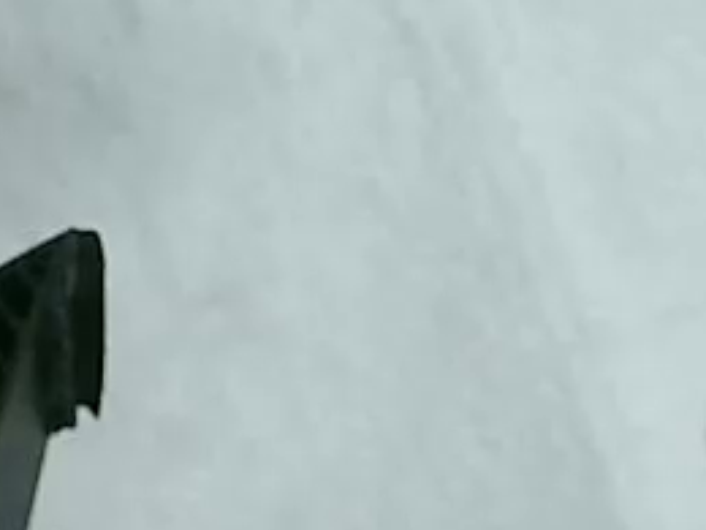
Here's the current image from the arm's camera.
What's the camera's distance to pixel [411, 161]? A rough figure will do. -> Estimated at 9 inches.
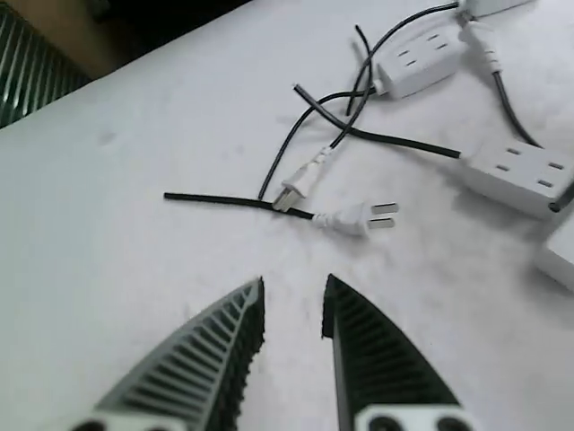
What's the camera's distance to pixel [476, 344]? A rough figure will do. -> Estimated at 7 inches.
